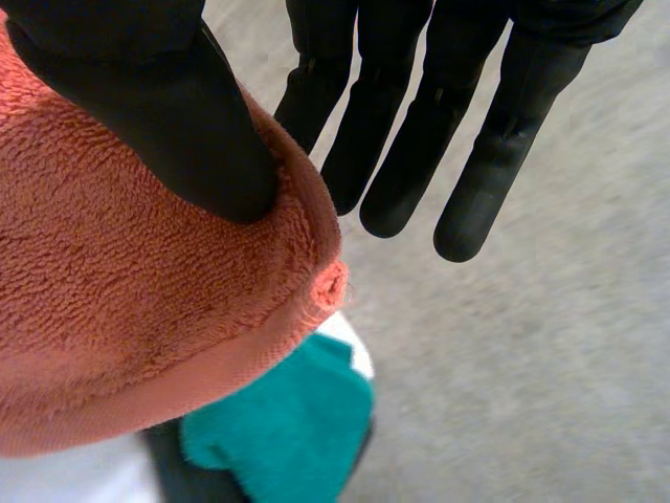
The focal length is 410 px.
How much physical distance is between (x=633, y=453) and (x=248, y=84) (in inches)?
34.98

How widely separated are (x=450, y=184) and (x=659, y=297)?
343 millimetres

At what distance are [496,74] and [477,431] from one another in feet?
1.99

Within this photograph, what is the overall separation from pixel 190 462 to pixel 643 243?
25.32 inches

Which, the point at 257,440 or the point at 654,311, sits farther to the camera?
the point at 654,311

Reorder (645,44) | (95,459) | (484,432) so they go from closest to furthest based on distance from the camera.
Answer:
1. (95,459)
2. (645,44)
3. (484,432)

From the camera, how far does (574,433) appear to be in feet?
2.29

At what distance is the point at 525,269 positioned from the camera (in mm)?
646

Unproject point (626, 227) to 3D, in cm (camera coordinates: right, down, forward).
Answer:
(42.4, -2.9, 58.7)

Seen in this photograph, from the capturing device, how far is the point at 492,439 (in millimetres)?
748

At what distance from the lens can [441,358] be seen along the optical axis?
733 millimetres

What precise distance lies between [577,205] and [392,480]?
638 millimetres

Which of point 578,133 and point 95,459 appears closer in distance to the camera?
point 95,459

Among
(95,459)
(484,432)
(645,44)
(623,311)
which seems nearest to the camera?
(95,459)

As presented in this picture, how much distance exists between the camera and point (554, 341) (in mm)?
664

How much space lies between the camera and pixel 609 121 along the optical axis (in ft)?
1.83

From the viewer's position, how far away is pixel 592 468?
0.70 metres

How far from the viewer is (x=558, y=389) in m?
0.68

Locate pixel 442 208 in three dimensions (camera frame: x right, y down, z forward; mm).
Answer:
(177, -64, 657)

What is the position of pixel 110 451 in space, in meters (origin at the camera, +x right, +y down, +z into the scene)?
(-0.177, 0.163, 0.328)

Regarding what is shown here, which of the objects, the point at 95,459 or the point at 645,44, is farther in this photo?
the point at 645,44

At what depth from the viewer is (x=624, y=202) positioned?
1.900ft

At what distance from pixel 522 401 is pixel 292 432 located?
51.2 cm
